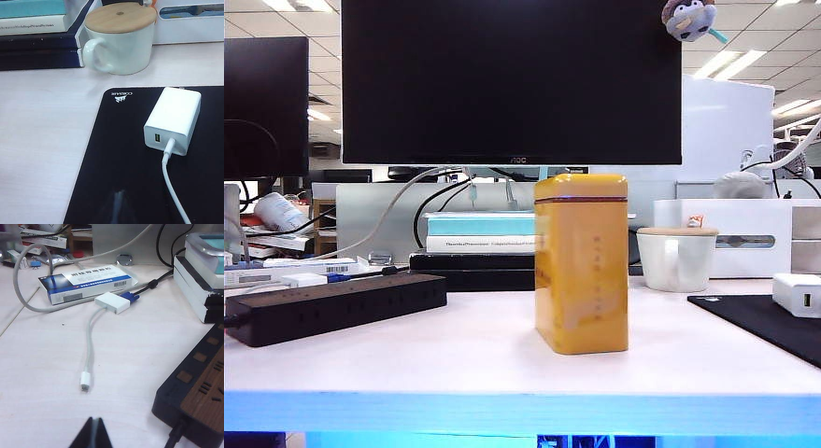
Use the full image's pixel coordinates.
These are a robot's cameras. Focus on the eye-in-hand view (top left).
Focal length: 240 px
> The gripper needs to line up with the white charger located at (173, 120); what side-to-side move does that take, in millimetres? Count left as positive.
-38
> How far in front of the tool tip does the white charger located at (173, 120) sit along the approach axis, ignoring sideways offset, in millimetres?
133
